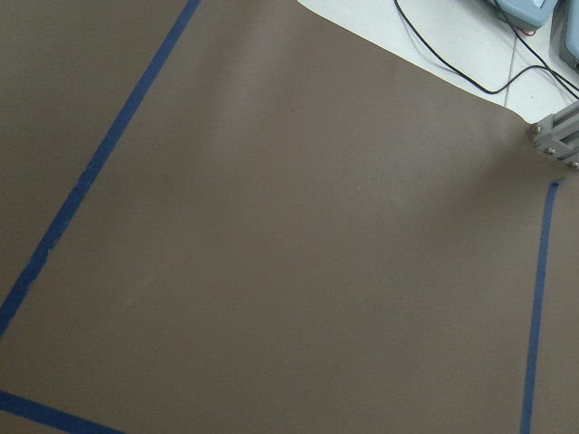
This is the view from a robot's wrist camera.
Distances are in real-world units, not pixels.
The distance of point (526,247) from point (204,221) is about 29.9cm.
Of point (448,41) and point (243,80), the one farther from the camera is point (448,41).
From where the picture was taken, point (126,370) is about 27.5cm away.
